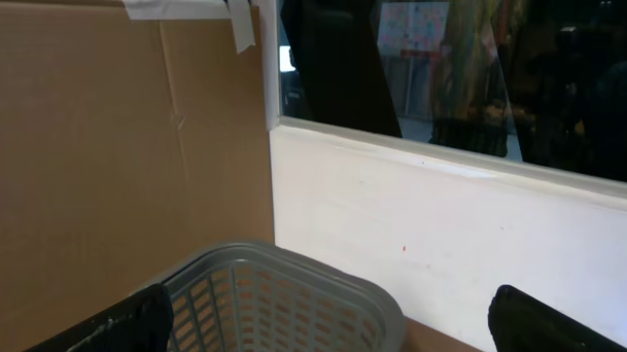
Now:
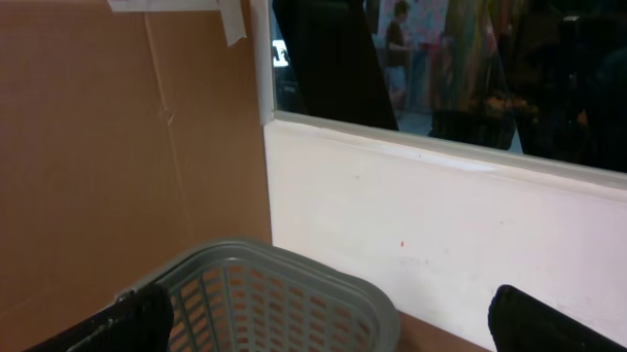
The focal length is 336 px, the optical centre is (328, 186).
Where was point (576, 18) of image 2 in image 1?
[572, 28]
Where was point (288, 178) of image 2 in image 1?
[292, 182]
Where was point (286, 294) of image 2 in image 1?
[293, 295]
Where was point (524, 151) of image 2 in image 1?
[523, 159]
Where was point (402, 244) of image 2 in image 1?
[404, 248]
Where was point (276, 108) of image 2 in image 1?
[282, 114]
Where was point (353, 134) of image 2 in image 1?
[357, 140]
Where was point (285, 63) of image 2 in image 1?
[291, 70]
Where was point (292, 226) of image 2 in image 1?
[296, 230]
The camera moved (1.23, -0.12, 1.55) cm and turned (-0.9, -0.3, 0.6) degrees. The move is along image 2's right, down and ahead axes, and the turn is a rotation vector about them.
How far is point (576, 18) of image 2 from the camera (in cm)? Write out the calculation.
Same point in image 1: (572, 28)
Lens distortion: small
With the camera's turn undone = (572, 28) rotated by (0.9, 0.3, -0.6) degrees = (575, 18)
Disparity in x = 575 − 576 = -1 px, too small to triangulate
Estimated depth ≈ 44.4 cm
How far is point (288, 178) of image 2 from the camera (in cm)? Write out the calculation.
Same point in image 1: (292, 182)
Lens distortion: small
With the camera's turn undone = (292, 182) rotated by (0.9, 0.3, -0.6) degrees = (294, 177)
Disparity in x = 294 − 288 = 6 px, too small to triangulate
Estimated depth ≈ 77.9 cm
